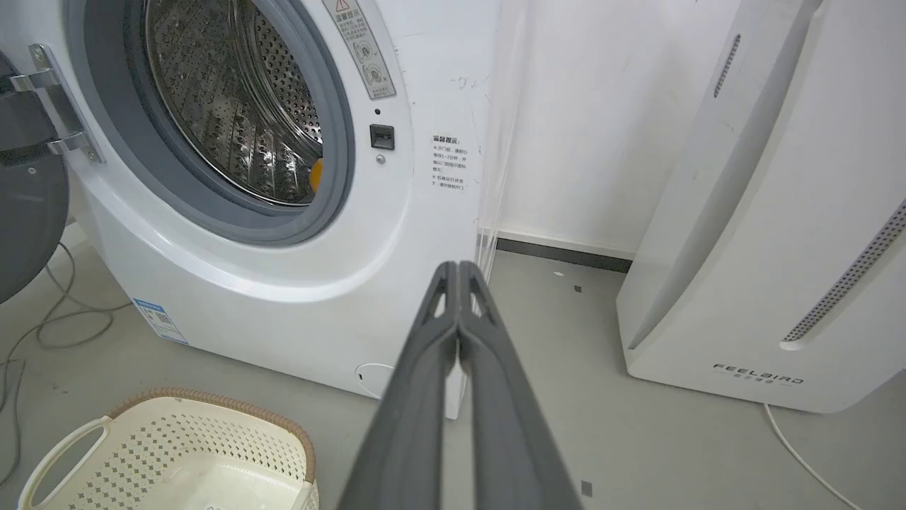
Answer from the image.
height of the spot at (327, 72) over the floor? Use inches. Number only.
21.1
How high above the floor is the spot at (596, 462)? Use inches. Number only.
0.0
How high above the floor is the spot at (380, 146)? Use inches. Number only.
18.7
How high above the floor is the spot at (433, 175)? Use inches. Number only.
18.3
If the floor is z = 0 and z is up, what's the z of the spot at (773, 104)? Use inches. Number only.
20.3
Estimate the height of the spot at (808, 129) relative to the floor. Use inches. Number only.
19.8
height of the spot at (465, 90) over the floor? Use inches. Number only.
21.2
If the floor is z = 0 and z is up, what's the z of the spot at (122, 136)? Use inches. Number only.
17.6
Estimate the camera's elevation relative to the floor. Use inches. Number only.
23.8
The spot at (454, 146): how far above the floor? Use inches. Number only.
19.4
